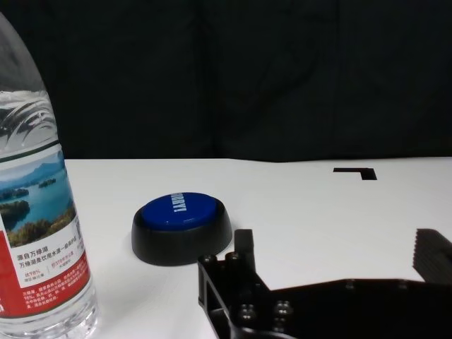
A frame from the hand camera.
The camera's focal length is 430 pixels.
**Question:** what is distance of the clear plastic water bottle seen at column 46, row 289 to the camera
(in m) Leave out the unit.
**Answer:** 0.238

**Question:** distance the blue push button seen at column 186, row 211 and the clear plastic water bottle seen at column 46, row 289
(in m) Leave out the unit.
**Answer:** 0.135

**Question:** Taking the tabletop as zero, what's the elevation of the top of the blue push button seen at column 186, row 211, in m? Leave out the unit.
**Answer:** 0.039

